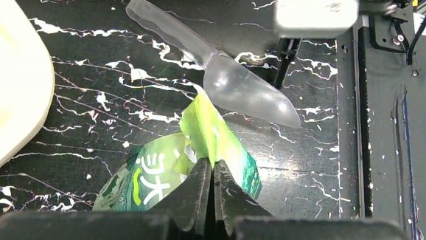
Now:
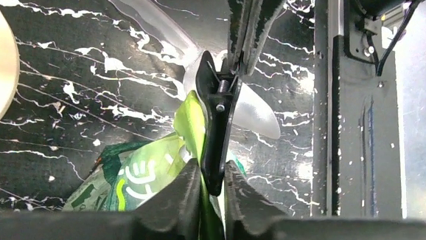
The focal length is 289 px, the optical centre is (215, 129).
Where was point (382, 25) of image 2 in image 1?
[413, 11]
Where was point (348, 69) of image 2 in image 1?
[376, 60]
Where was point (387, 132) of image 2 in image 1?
[425, 123]
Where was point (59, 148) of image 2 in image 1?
[94, 150]
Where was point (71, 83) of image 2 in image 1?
[102, 93]
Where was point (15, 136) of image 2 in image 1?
[58, 141]
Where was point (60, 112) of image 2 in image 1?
[94, 119]
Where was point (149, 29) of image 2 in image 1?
[170, 40]
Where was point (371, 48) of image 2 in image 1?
[400, 36]
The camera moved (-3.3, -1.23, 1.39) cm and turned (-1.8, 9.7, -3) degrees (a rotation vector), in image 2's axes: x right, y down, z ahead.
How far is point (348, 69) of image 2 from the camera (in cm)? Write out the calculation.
In image 1: (376, 60)
Lens distortion: small
With the camera's turn undone = (376, 60) rotated by (1.8, -9.7, 3) degrees = (321, 63)
Parallax in x = 321 - 348 = -27 px
Pixels from centre = 321 - 215 = 106 px
Depth = (focal length * move right - pixels from centre * move ahead) / parallax = (289 * (-3.3) - 106 * 1.39) / (-27) = (-953.7 - 147.34) / (-27) = -1101.04 / (-27) = 40.8 cm
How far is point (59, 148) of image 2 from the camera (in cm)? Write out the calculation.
In image 1: (94, 150)
Lens distortion: small
With the camera's turn undone = (94, 150) rotated by (1.8, -9.7, 3) degrees = (31, 134)
Parallax in x = 31 - 59 = -28 px
Pixels from centre = 31 - 215 = -184 px
Depth = (focal length * move right - pixels from centre * move ahead) / parallax = (289 * (-3.3) - (-184) * 1.39) / (-28) = (-953.7 - (-255.76)) / (-28) = -697.94 / (-28) = 24.9 cm
